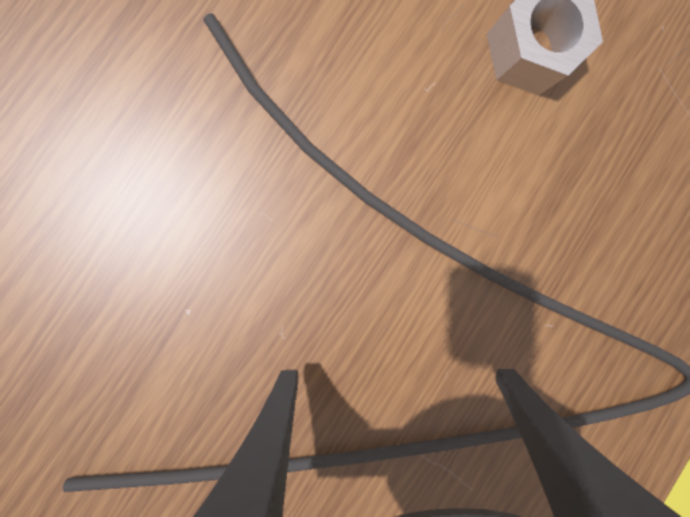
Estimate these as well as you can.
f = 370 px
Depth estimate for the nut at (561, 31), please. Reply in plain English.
Estimated at 6.7 in.
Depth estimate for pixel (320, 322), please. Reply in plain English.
Estimated at 6.6 in.
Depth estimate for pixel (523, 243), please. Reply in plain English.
Estimated at 7.0 in.
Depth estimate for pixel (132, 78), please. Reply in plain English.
Estimated at 6.2 in.
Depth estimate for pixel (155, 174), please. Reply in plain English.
Estimated at 6.2 in.
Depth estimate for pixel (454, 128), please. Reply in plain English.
Estimated at 6.8 in.
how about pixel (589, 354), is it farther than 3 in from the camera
Yes.
